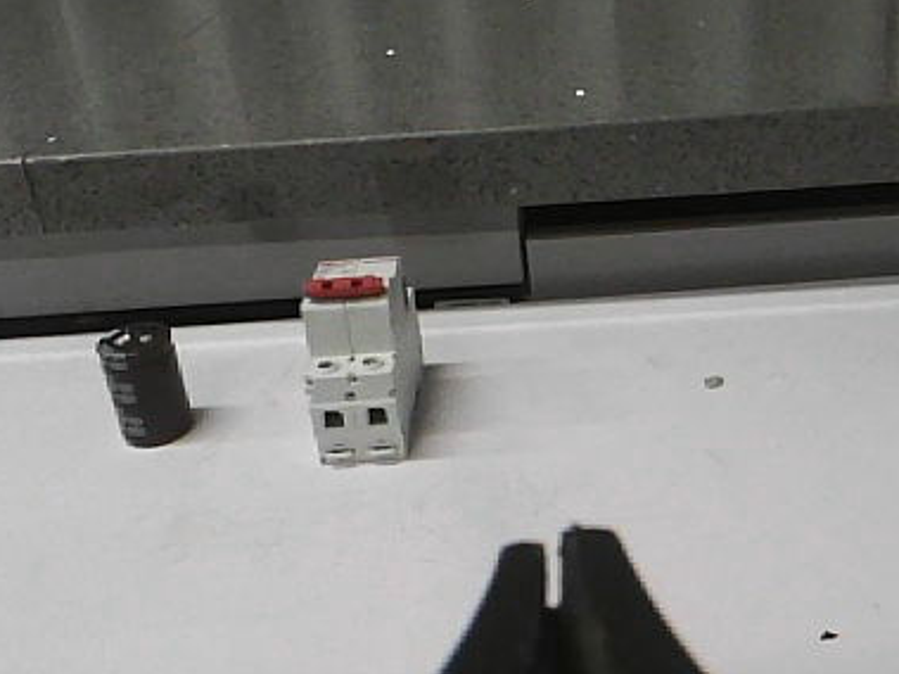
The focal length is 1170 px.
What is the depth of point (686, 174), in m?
0.55
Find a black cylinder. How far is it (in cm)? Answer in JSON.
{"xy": [138, 357], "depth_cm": 48.3}
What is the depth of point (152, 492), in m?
0.47
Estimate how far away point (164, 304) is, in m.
0.60
